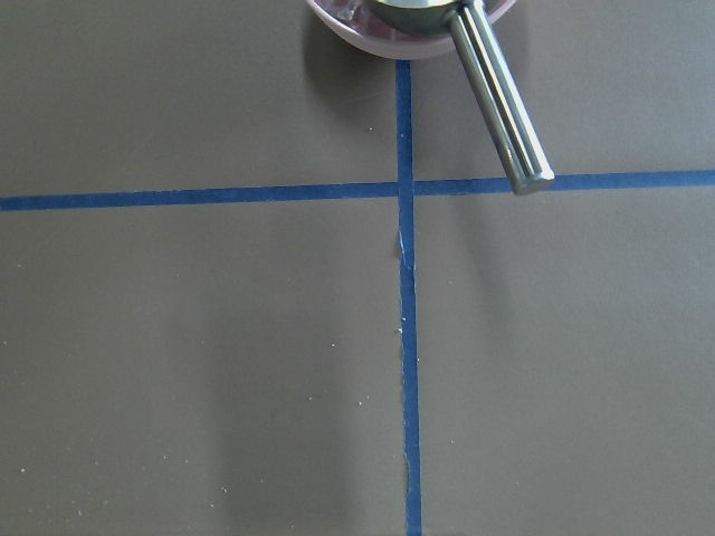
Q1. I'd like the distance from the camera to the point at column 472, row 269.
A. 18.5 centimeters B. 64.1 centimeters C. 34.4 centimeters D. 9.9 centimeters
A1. C.

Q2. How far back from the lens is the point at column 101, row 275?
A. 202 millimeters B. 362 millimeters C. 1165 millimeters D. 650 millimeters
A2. B.

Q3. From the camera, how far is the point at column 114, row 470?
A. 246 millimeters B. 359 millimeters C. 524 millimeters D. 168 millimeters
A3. B.

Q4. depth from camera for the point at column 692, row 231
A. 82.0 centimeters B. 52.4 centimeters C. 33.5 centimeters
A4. C.

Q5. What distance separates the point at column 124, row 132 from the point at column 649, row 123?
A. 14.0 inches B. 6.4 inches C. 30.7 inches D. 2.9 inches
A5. A.

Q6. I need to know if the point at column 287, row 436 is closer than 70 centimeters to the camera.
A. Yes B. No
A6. A.

